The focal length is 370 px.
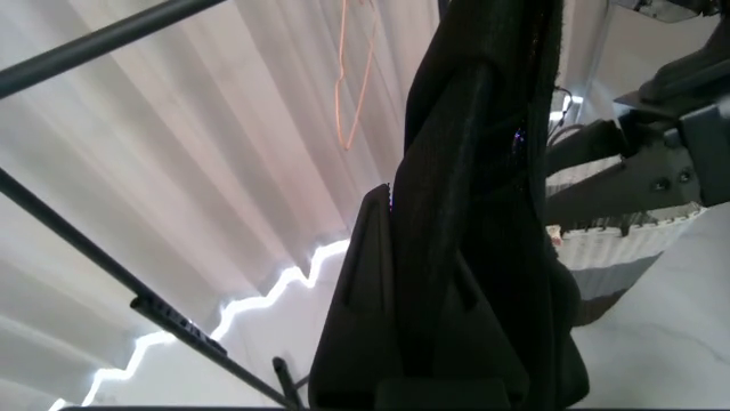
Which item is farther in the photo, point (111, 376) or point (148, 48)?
point (111, 376)

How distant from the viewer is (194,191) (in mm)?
1121

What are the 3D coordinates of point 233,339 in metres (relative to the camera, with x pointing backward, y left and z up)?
(-1.348, 0.463, -0.485)

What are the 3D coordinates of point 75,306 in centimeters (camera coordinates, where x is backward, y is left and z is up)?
(-111.9, 86.8, -30.4)

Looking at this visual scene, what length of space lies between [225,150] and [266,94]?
0.21 meters

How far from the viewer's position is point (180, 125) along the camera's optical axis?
995 millimetres

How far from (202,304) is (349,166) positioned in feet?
2.41

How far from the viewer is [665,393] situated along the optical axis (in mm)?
951

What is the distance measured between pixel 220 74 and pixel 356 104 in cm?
42.8

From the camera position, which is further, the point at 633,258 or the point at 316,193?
the point at 316,193

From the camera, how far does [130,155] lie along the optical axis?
968mm

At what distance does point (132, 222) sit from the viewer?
1073 millimetres

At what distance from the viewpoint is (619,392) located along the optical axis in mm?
976

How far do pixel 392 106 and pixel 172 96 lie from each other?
68.7 cm

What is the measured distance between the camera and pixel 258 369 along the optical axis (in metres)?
1.26

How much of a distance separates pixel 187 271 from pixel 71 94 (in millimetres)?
650

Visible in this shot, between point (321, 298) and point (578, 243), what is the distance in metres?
0.89

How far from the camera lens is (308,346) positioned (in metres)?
1.28

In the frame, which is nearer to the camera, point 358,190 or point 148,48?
point 148,48

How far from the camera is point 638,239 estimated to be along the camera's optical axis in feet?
2.68

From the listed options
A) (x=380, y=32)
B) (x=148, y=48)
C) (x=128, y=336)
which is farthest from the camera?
(x=128, y=336)

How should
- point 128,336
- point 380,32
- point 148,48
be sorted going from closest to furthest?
point 148,48 < point 380,32 < point 128,336

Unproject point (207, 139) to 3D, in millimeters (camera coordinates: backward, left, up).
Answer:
(-1056, 438, 193)
